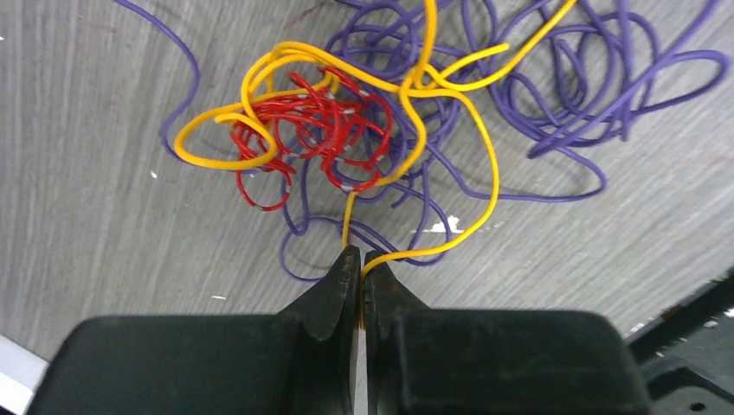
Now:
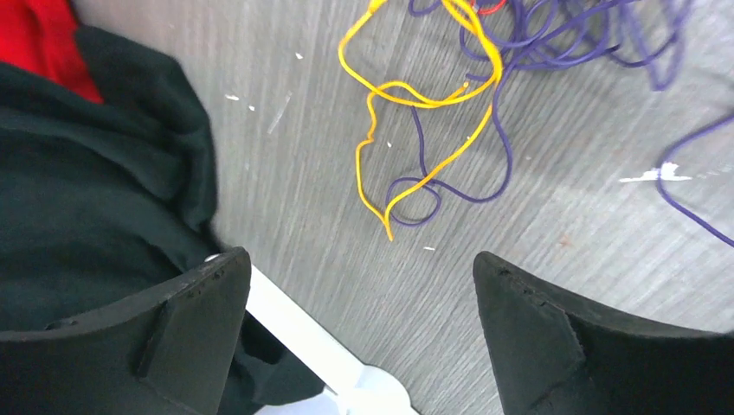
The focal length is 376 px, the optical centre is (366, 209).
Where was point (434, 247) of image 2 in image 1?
[224, 296]
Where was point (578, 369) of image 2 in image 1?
on the gripper
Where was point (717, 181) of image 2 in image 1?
[491, 236]
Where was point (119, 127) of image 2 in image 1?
out of view
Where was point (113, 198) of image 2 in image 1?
out of view
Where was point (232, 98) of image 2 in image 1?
out of view
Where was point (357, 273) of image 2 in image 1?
hidden
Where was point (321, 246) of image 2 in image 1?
[78, 296]
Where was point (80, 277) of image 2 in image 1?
out of view
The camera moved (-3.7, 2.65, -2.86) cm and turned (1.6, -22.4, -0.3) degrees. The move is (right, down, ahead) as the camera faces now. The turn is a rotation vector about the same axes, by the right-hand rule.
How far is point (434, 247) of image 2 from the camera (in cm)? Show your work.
In image 1: (224, 296)
Lens distortion: small
With the camera's turn undone = (224, 296) rotated by (-1.6, 22.4, 0.3) degrees = (376, 301)
Disparity in x = 376 − 434 = -58 px
Pixels from centre = 376 − 366 = 10 px
Depth = (focal length × move right − pixels from centre × move ahead) ÷ disparity = (376 × (-3.7) − 10 × (-2.86)) ÷ (-58) = (-1391.2 − (-28.6)) ÷ (-58) = -1362.6 ÷ (-58) = 23.5 cm
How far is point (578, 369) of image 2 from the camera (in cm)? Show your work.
In image 1: it moves with the camera, so can't triangulate
Depth ≈ 7.5 cm
